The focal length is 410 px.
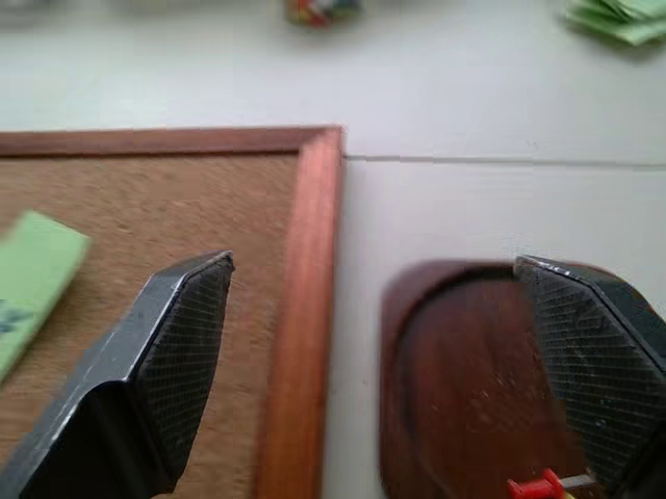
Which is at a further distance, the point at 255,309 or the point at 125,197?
the point at 125,197

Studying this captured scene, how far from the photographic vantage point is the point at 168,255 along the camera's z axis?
0.523ft

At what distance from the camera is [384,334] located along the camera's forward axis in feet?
0.486

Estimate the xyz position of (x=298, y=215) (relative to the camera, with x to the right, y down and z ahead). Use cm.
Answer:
(-1.2, -1.4, 17.2)

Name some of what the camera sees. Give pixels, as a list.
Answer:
- small red pin (537, 487)
- tray (458, 374)

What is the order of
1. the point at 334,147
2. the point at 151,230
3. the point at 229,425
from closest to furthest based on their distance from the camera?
1. the point at 229,425
2. the point at 151,230
3. the point at 334,147

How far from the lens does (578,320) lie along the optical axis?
0.248ft

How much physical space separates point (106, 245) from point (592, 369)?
165 mm

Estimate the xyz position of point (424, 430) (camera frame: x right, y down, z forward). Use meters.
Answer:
(0.030, 0.057, 0.128)

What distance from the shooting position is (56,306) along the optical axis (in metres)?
0.147

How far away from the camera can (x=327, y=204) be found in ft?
0.574

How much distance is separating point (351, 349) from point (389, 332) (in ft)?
0.051

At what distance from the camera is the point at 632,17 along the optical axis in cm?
26.1

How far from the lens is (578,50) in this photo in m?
0.267

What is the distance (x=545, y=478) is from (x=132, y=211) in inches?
6.97

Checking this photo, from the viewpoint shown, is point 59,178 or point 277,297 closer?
point 277,297

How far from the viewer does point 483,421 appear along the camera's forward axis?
128mm

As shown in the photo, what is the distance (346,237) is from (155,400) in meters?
0.130
